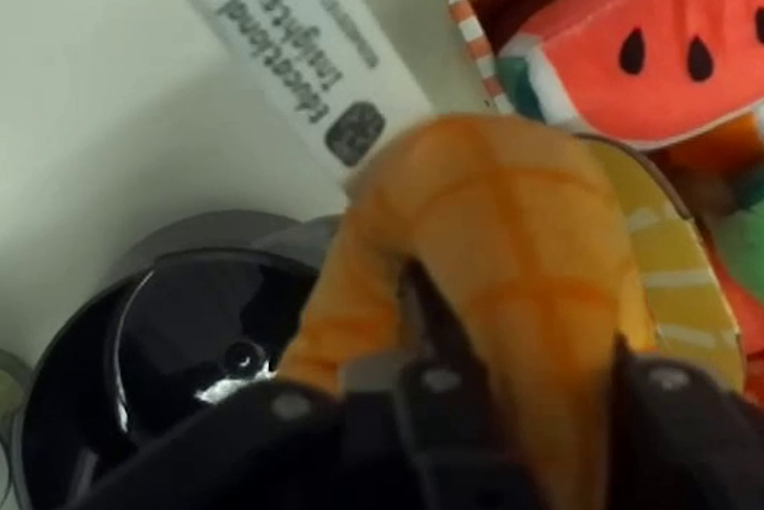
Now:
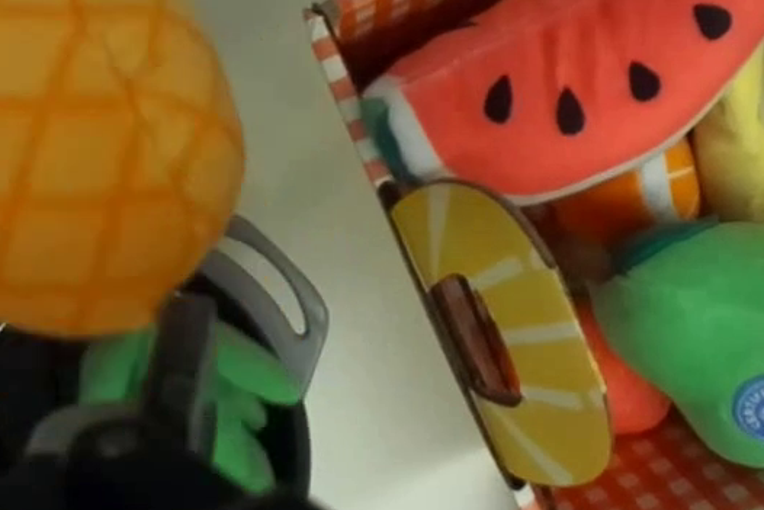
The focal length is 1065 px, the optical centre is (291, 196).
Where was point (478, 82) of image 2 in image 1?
[612, 36]
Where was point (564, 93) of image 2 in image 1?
[694, 42]
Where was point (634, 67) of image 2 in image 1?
[760, 13]
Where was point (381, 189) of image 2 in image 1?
hidden
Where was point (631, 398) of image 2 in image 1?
[748, 324]
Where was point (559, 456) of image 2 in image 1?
hidden
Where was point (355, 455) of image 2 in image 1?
hidden
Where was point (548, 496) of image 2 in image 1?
hidden
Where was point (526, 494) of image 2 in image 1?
hidden
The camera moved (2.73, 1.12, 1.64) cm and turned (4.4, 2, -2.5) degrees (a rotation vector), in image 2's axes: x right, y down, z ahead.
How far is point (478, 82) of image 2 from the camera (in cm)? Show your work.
Match in image 1: (612, 36)
Lens distortion: small
Corrected for the turn = (612, 36) rotated by (-4.4, -2, 2.5) degrees = (574, 133)
Disparity in x = 574 − 478 = 96 px
Pixels from centre = 574 − 291 = 283 px
Depth = (focal length × move right − pixels from centre × move ahead) / disparity = (1065 × 2.73 − 283 × 1.64) / 96 = (2907.45 − 464.12) / 96 = 2443.33 / 96 = 25.5 cm
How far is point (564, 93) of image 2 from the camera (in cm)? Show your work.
Match in image 1: (694, 42)
Lens distortion: small
Corrected for the turn = (694, 42) rotated by (-4.4, -2, 2.5) degrees = (654, 143)
Disparity in x = 654 − 564 = 90 px
Pixels from centre = 654 − 291 = 363 px
Depth = (focal length × move right − pixels from centre × move ahead) / disparity = (1065 × 2.73 − 363 × 1.64) / 90 = (2907.45 − 595.32) / 90 = 2312.13 / 90 = 25.7 cm
